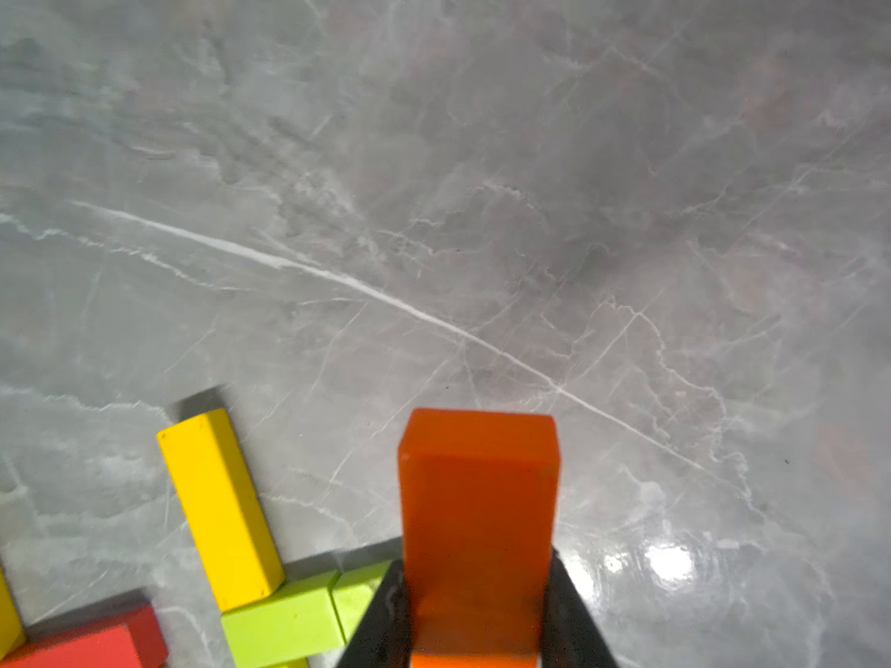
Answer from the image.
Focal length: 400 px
Width-wise, the yellow-green block at (284, 628) comes in at 33 mm.
The 3D distance between the orange block at (479, 463) and the yellow-green block at (284, 628) comes to 195 mm.
